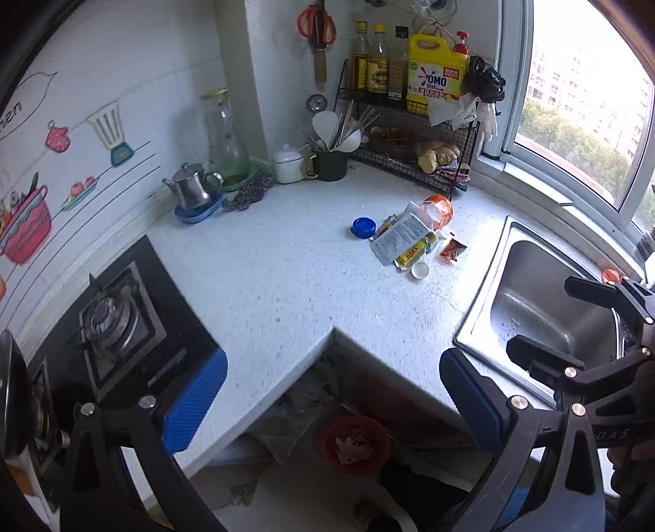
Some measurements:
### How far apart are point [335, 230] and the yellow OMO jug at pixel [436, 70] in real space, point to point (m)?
0.444 m

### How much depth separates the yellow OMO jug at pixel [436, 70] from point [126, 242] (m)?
0.112 m

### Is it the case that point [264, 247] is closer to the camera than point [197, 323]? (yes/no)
no

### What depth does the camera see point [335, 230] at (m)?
0.482 m

